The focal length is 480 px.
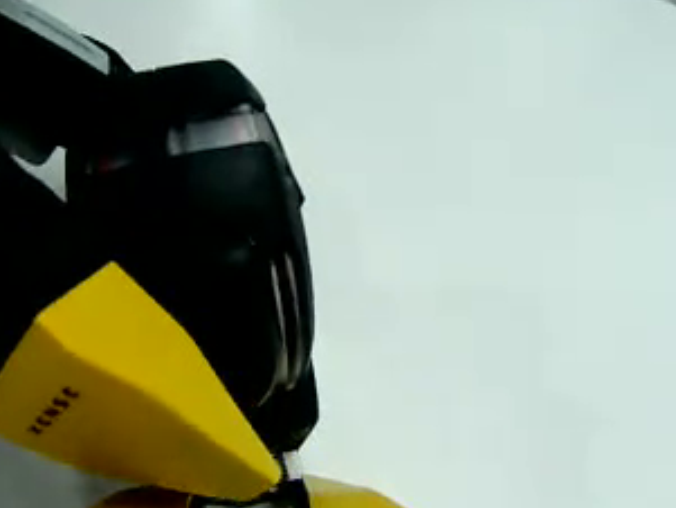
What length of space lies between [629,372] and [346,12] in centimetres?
27.1

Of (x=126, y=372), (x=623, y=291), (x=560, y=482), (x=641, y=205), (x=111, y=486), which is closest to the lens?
(x=126, y=372)

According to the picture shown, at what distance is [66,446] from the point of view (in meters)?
0.06

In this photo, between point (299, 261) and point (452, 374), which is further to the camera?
point (452, 374)

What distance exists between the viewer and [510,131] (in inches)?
9.53

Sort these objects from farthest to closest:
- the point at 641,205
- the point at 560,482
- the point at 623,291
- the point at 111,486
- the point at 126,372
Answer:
the point at 641,205, the point at 623,291, the point at 560,482, the point at 111,486, the point at 126,372

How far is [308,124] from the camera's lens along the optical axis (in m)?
0.22

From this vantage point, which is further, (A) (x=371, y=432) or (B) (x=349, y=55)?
(B) (x=349, y=55)

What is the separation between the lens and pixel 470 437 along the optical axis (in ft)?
0.47

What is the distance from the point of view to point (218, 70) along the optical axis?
0.10m

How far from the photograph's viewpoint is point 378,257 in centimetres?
17.7

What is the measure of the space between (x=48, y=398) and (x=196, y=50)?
9.37 inches

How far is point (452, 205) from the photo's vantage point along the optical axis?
20.0cm

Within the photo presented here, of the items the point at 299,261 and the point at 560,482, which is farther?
the point at 560,482

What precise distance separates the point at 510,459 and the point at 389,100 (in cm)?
17.8

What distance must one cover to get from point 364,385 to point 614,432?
102 millimetres

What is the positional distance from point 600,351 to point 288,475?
0.431ft

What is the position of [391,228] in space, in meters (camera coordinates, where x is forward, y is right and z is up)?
(0.187, 0.021, 0.010)

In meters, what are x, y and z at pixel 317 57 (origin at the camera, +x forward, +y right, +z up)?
(0.255, -0.008, 0.111)

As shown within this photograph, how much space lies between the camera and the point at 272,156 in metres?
0.09

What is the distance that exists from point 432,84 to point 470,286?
0.435 feet

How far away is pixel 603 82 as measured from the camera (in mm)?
315

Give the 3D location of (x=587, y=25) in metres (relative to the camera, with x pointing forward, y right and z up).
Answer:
(0.391, 0.262, 0.220)
